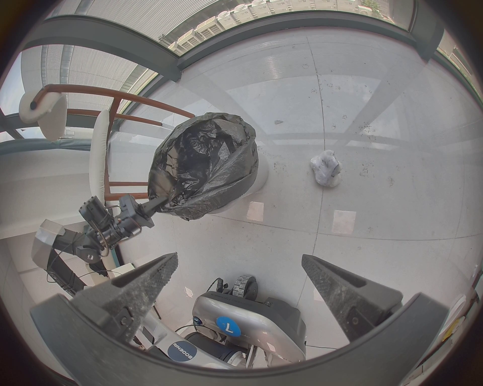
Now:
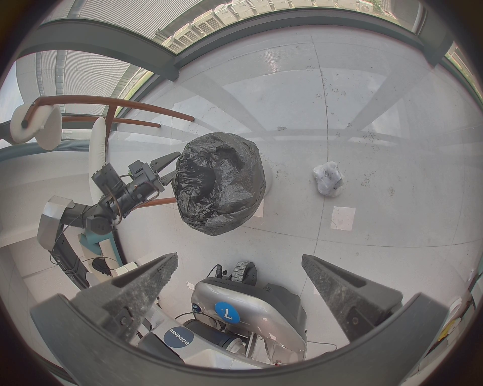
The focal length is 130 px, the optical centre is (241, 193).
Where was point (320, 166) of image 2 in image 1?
[317, 156]
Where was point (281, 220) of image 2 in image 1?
[279, 213]
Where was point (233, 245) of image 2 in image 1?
[230, 242]
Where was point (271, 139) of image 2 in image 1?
[269, 133]
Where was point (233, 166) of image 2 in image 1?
[230, 152]
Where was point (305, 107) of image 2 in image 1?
[301, 101]
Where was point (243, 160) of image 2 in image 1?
[239, 141]
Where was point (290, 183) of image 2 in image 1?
[288, 175]
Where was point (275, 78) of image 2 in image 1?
[272, 76]
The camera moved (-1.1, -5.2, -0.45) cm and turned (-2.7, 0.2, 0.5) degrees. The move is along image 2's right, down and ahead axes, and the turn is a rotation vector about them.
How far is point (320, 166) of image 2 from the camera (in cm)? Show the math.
In image 1: (317, 156)
Lens distortion: too large to triangulate
Depth ~ 37.3 cm
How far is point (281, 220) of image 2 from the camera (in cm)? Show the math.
In image 1: (279, 213)
Lens distortion: small
Corrected for the turn = (279, 213) rotated by (2.7, -0.2, -0.5) degrees = (278, 206)
Disparity in y = 206 - 220 = -14 px
Pixels from centre = 206 - 193 = 13 px
Depth = (focal length * move down - pixels from centre * move ahead) / disparity = (130 * (-5.2) - 13 * (-0.45)) / (-14) = (-676 - (-5.85)) / (-14) = -670.15 / (-14) = 47.9 cm
